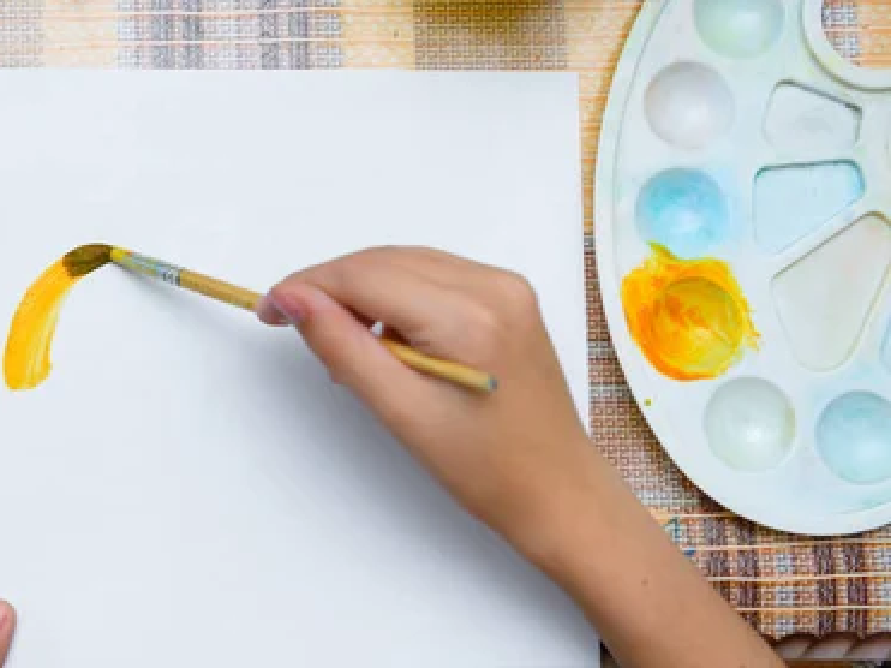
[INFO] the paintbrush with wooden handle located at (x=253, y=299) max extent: 146 mm
